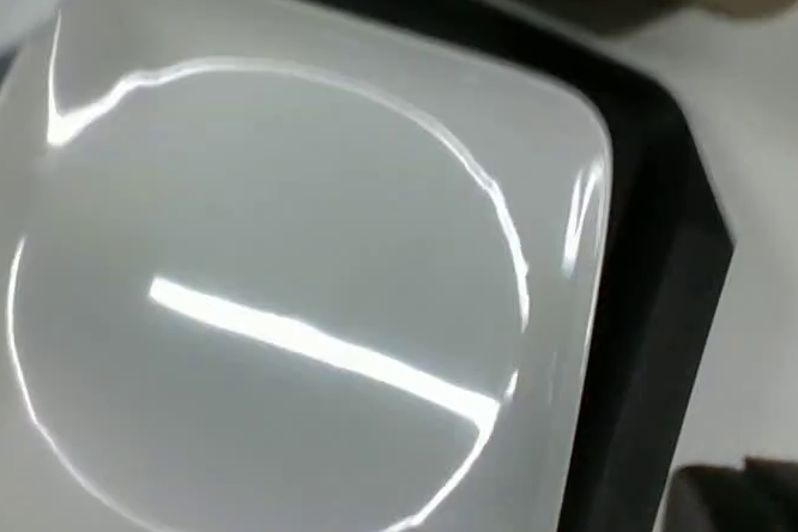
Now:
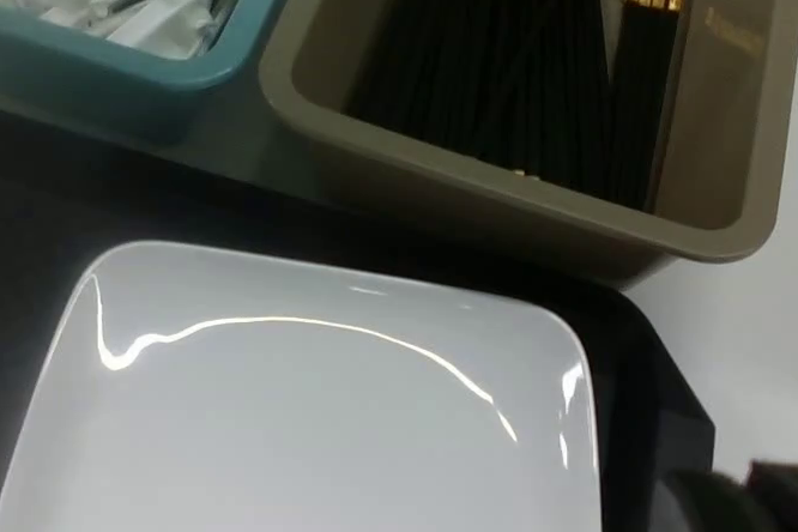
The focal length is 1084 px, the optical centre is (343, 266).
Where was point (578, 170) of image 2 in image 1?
out of view
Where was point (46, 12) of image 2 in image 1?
out of view
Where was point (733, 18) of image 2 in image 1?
out of view
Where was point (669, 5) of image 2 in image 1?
out of view
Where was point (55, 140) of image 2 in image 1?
out of view
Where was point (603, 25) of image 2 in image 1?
out of view
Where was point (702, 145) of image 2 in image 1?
out of view
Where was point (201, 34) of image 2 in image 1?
out of view
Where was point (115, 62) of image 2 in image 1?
out of view
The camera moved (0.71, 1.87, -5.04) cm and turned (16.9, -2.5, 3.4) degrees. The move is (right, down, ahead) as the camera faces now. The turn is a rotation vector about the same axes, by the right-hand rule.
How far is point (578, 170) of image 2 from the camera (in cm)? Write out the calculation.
Same point in image 1: out of view, so can't triangulate
Depth: about 56.1 cm
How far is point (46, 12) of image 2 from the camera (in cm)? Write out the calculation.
Same point in image 1: out of view, so can't triangulate
Depth: about 53.5 cm
